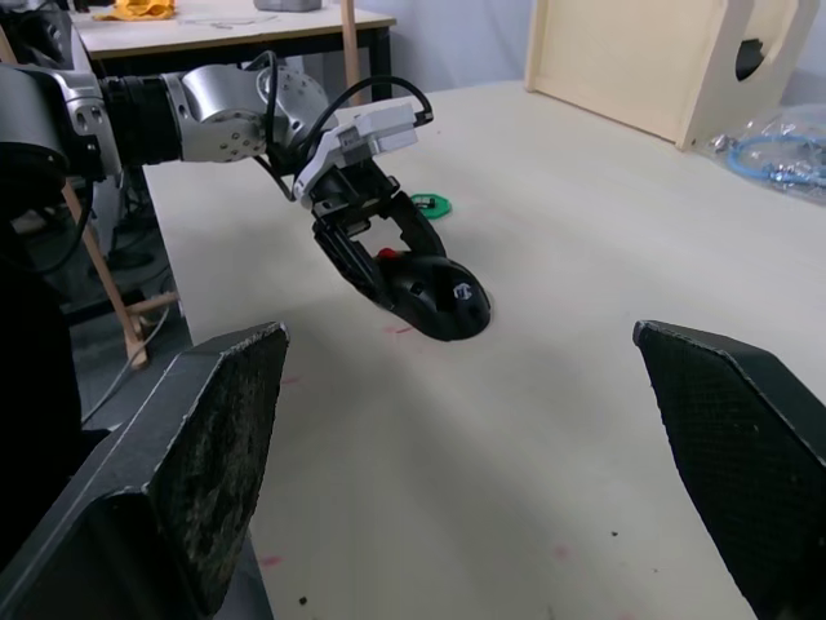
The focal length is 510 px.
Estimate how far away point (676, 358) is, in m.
0.087
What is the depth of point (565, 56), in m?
0.740
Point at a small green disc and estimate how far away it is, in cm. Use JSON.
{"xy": [434, 207], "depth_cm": 48.3}
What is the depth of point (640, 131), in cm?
68.4
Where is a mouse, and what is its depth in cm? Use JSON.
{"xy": [440, 297], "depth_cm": 34.3}
